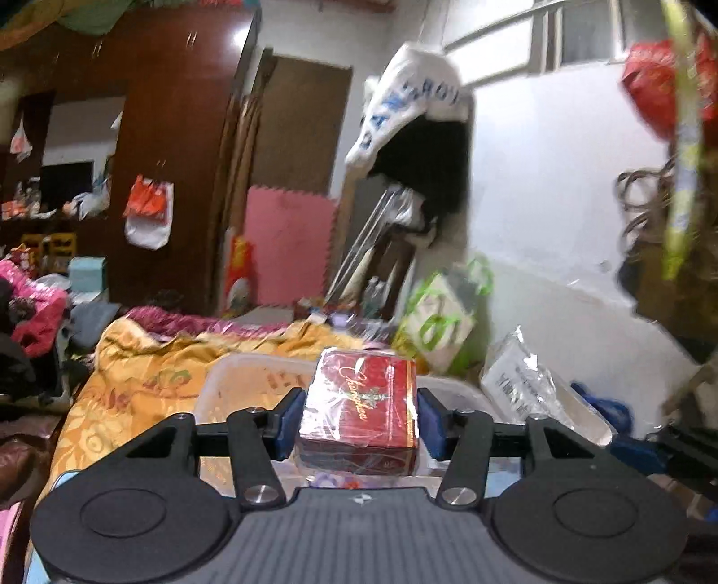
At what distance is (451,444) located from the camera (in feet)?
0.334

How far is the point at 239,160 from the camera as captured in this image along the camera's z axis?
2.161 metres

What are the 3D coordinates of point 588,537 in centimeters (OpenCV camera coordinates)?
(3.9, 3.7, 3.7)

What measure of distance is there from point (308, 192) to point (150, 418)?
7.341 ft

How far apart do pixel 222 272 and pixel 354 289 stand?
1.091 m

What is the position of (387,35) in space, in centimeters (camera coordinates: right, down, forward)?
(23.7, -241.7, 208.6)

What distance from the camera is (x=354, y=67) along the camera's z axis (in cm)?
223.6

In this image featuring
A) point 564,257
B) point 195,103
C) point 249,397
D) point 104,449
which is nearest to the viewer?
point 249,397

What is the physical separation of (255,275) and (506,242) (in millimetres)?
2050

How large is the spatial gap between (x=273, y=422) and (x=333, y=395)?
1.46 inches

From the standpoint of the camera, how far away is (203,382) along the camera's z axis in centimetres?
82.3

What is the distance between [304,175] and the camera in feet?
8.275

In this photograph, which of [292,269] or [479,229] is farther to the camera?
[292,269]

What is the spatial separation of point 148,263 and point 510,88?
2282 mm

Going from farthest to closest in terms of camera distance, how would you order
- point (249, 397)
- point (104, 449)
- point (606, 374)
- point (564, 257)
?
point (564, 257)
point (606, 374)
point (104, 449)
point (249, 397)

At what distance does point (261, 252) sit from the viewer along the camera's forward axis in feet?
8.290

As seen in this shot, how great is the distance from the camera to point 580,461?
6.3 cm

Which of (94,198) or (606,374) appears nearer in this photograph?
(606,374)

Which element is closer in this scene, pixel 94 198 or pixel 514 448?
pixel 514 448

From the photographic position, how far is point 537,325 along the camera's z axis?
84.8 centimetres

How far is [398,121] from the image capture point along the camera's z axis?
945mm

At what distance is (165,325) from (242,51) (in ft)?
6.306

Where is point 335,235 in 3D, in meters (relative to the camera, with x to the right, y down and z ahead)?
(-0.201, -0.692, 2.709)
